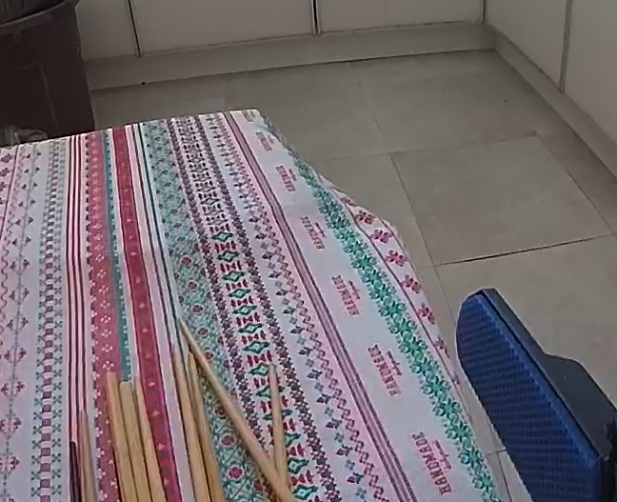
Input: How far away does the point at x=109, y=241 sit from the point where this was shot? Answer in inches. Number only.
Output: 17.6
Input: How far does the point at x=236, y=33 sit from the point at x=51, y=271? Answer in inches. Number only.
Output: 37.0
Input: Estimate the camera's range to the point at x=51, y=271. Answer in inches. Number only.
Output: 16.7
